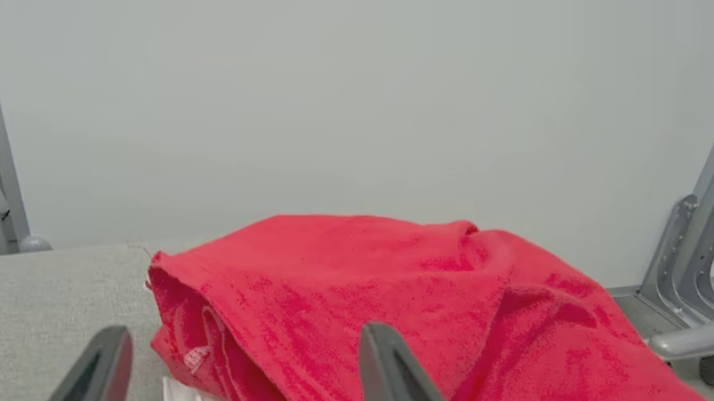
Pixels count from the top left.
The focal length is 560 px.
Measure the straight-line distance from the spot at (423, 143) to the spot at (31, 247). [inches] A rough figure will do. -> Looks like 21 inches.
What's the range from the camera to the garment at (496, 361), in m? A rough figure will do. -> Maybe 0.22 metres.
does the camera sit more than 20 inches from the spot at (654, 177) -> yes
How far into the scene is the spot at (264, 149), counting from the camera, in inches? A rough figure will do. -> Looks like 28 inches.
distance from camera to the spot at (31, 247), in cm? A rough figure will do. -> 65 centimetres, roughly.
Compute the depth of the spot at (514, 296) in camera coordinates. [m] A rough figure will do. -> 0.23 metres, roughly.
